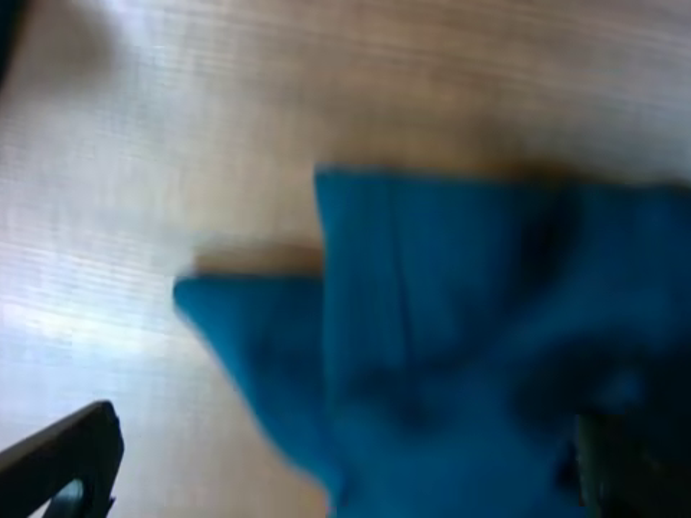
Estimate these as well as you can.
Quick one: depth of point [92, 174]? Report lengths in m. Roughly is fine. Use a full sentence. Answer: Point [92, 174] has a depth from the camera of 0.15 m.
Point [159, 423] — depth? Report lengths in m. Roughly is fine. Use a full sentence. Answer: The camera sees point [159, 423] at a depth of 0.19 m.
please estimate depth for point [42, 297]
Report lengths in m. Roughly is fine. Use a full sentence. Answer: As far as I can tell, point [42, 297] is 0.16 m from the camera.
